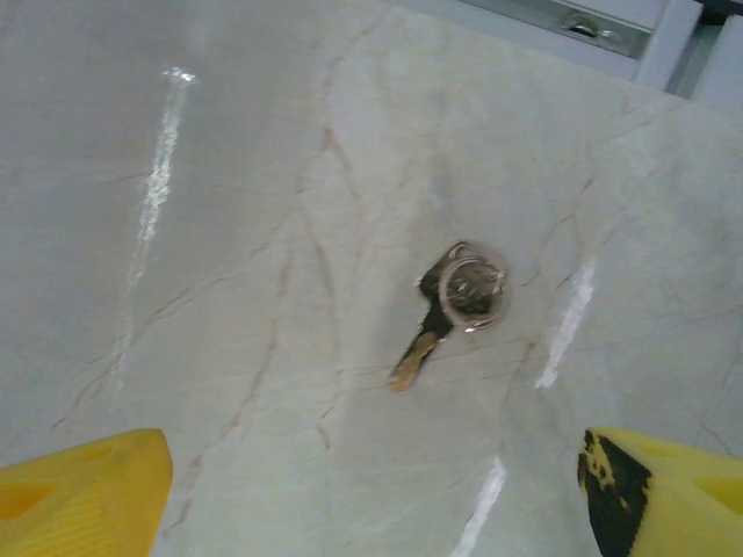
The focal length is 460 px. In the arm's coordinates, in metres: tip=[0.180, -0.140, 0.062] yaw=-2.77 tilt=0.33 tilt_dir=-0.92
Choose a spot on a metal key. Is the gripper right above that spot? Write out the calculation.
Metal key: at (462, 287)
Where the gripper would land: (388, 364)
Error right in the picture: about 0.023 m
Error up in the picture: about 0.025 m
Picture right, in the arm's axes = (cos(yaw), sin(yaw)) = (cos(-2.77), sin(-2.77)) = (-0.932, -0.363)
Picture up, in the arm's axes = (-sin(yaw), cos(yaw)) = (0.363, -0.932)
Move = error right * picture right + error up * picture up = 0.023 * (-0.932, -0.363) + 0.025 * (0.363, -0.932) = (-0.012, -0.032) m
Target = tip + move = (0.180, -0.140) + (-0.012, -0.032) = (0.168, -0.172) m
Distance to move = sqrt((-0.012)^2 + (-0.032)^2) = 0.034 m
Lined up (within 0.02 m)? 0.034 >= 0.02, so no
